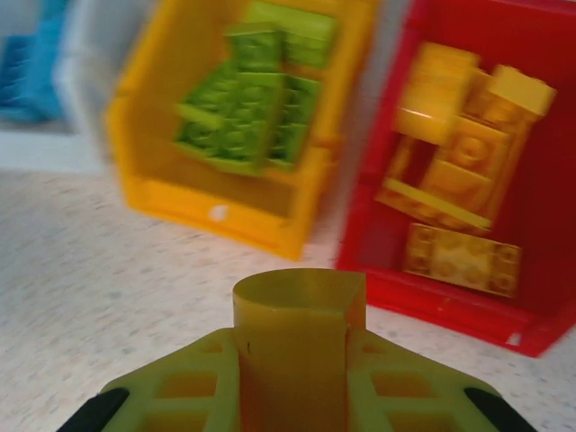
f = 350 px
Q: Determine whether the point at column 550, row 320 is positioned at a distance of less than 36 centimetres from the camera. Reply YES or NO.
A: YES.
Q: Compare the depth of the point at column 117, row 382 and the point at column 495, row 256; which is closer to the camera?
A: The point at column 117, row 382.
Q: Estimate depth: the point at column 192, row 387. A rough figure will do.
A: About 7 centimetres.
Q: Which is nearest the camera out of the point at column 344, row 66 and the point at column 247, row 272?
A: The point at column 344, row 66.
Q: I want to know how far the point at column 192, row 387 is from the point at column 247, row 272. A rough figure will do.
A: About 17 centimetres.
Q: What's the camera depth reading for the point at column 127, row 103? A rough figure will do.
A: About 19 centimetres.
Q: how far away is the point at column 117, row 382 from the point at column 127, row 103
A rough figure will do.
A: About 17 centimetres.
